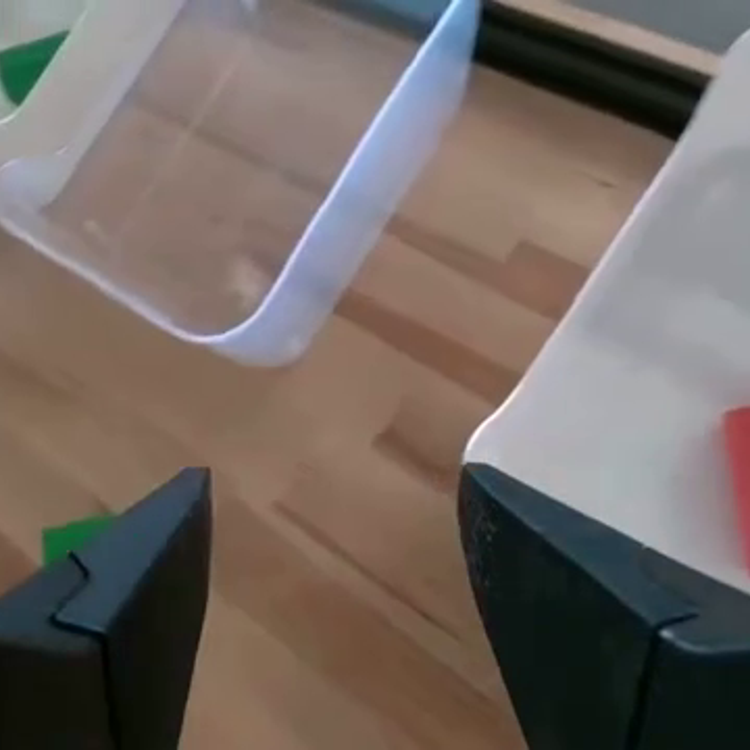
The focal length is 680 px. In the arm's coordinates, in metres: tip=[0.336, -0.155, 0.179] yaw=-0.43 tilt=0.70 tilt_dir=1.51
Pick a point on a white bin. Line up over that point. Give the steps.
White bin: at (684, 292)
Spot straight below the gripper: (435, 539)
Offset right in the picture: about 0.106 m
Offset up in the picture: about 0.097 m
Picture right, in the arm's axes = (cos(yaw), sin(yaw)) = (cos(-0.43), sin(-0.43)) = (0.909, -0.417)
Picture up, in the arm's axes = (-sin(yaw), cos(yaw)) = (0.417, 0.909)
Move = offset right * picture right + offset up * picture up = 0.106 * (0.909, -0.417) + 0.097 * (0.417, 0.909) = (0.137, 0.044) m
New position = tip + move = (0.336, -0.155) + (0.137, 0.044) = (0.473, -0.111) m
Distance to move = sqrt(0.137^2 + 0.044^2) = 0.144 m
Lined up before moving (within 0.02 m)? 0.144 >= 0.02, so no
